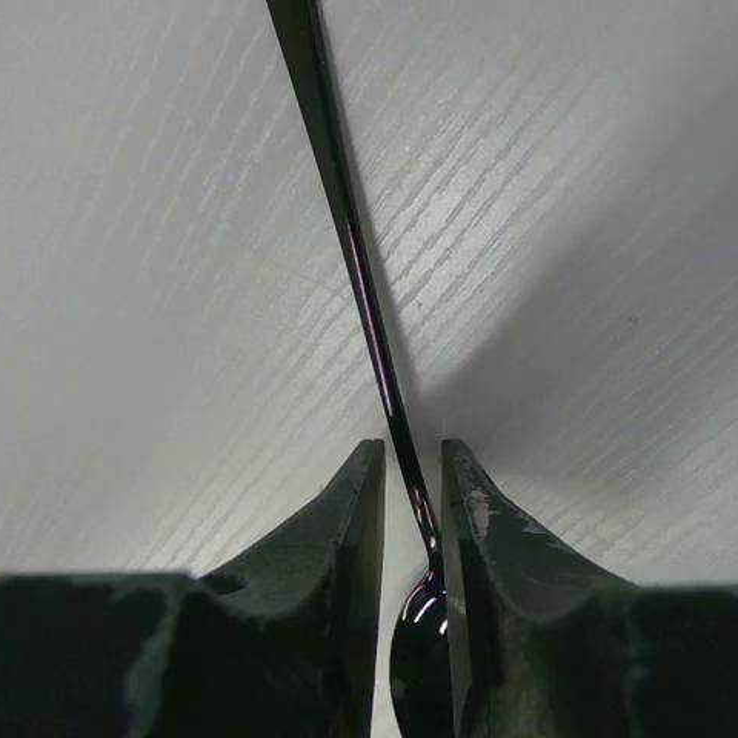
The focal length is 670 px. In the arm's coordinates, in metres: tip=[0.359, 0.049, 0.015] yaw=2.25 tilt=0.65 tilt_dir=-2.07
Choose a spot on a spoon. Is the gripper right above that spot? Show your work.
Spoon: pixel (422, 661)
Going straight down, the gripper lands at: (416, 448)
Error right in the picture ≈ 0.003 m
Error up in the picture ≈ -0.057 m
Picture right, in the arm's axes = (cos(yaw), sin(yaw)) = (cos(2.25), sin(2.25)) = (-0.628, 0.778)
Picture up, in the arm's axes = (-sin(yaw), cos(yaw)) = (-0.778, -0.628)
Move = error right × picture right + error up × picture up = 0.003 × (-0.628, 0.778) + (-0.057) × (-0.778, -0.628) = (0.042, 0.038) m
Target = tip + move = (0.359, 0.049) + (0.042, 0.038) = (0.401, 0.087) m
Distance to move = √(0.042² + 0.038²) = 0.057 m
Lined up (within 0.02 m)? 0.057 ≥ 0.02, so no
